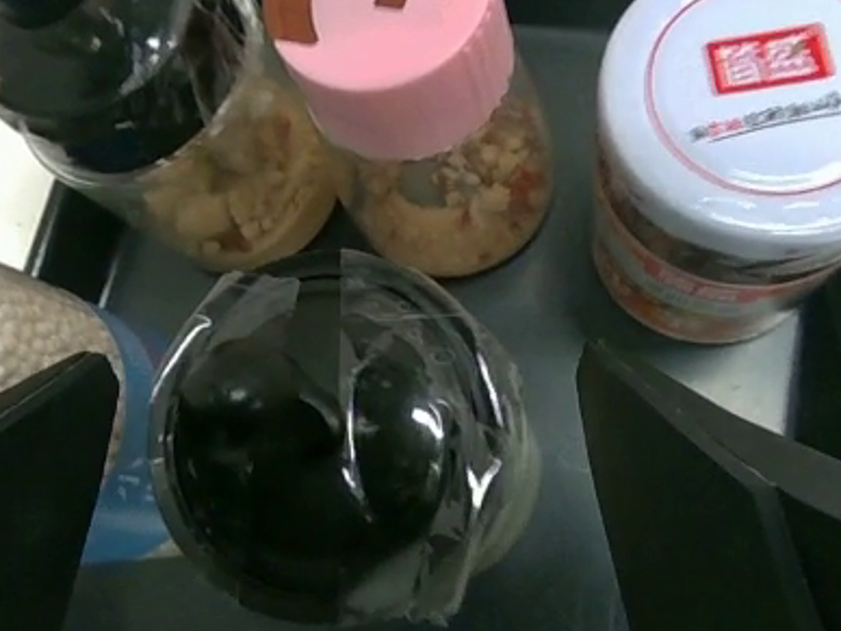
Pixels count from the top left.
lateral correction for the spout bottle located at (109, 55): Left
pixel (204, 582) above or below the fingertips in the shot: Below
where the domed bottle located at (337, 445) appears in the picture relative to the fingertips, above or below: Below
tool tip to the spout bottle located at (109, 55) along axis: 6.0 cm
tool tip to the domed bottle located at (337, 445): 2.2 cm
